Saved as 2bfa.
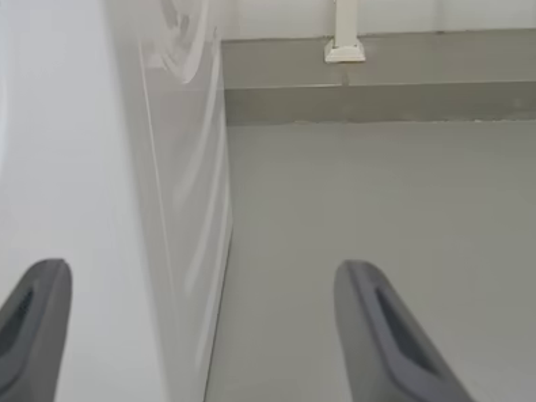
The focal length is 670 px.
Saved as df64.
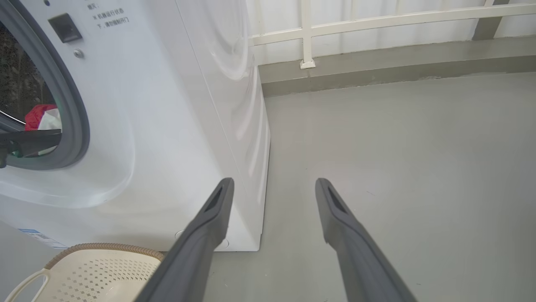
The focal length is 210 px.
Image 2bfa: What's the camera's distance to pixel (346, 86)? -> 1230 mm
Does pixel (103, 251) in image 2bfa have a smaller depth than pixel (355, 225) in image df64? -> no
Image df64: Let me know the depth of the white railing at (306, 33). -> 966 mm
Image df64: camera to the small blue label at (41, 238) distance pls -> 502 mm
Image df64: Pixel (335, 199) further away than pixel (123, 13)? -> no
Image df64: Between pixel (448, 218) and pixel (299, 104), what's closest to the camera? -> pixel (448, 218)
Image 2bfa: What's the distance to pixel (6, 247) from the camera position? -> 434 mm
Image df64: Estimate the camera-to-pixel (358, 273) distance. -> 62 mm
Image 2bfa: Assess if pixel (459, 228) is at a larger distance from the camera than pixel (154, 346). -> yes
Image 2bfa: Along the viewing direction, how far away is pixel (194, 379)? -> 612 mm
